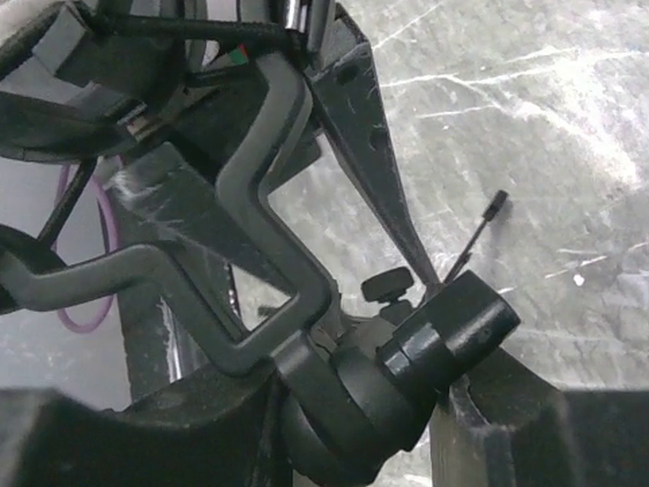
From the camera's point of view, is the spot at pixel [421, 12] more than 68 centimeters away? No
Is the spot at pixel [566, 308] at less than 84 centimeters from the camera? Yes
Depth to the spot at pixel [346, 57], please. 16.7 centimeters
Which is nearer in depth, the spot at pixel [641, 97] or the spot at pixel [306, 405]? The spot at pixel [306, 405]
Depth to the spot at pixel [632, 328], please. 33.6 centimeters
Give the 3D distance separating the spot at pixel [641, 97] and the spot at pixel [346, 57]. 27.1 centimeters
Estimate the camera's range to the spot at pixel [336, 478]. 9.8 centimeters
